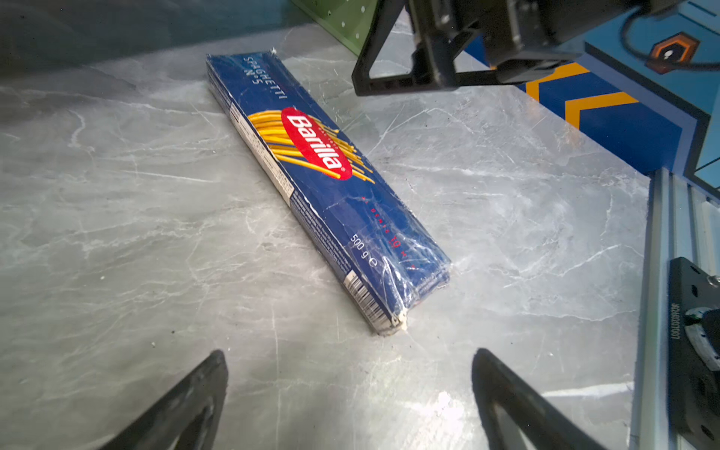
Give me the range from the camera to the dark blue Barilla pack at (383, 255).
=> approx. 16.7cm
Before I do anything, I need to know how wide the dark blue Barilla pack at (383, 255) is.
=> approx. 7.2cm
